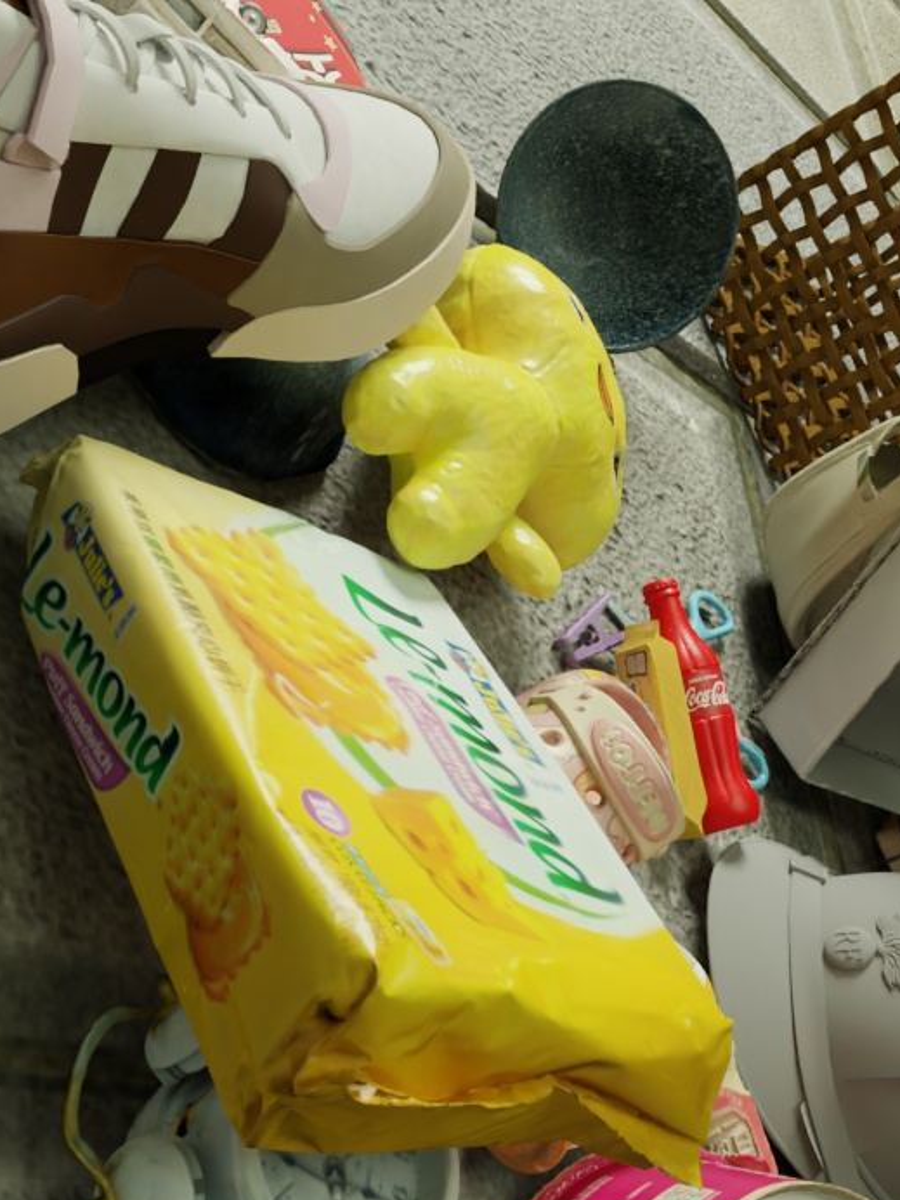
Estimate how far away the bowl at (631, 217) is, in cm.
83.4
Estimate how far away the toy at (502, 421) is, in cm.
62.4
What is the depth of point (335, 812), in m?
0.420
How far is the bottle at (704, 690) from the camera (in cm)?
73.4
